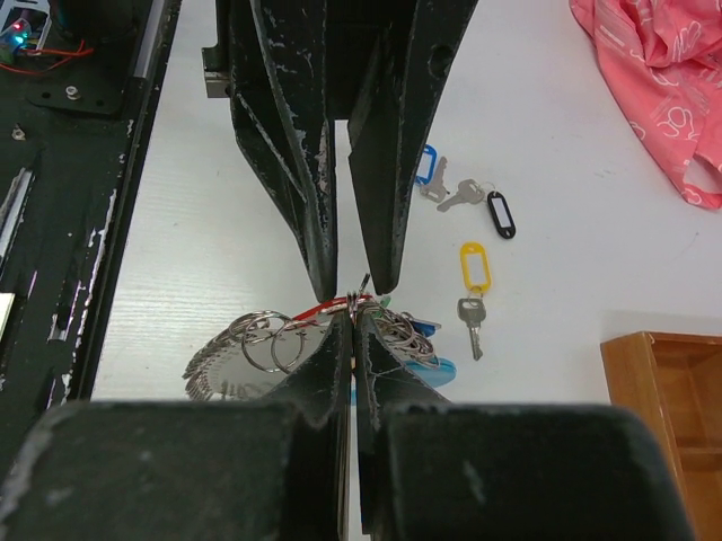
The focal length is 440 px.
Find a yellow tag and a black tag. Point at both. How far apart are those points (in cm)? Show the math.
Yellow tag: at (475, 264), depth ≈ 38.8 cm
Black tag: at (494, 200), depth ≈ 41.3 cm
Difference across the image ≈ 6.6 cm
Depth difference = 41.3 - 38.8 = 2.5 cm
Total distance = √(difference across the image² + depth difference²) = √(6.6² + 2.5²) = 7.1 cm
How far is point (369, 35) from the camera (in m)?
0.144
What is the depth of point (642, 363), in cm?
33.9
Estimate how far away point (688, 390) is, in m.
0.385
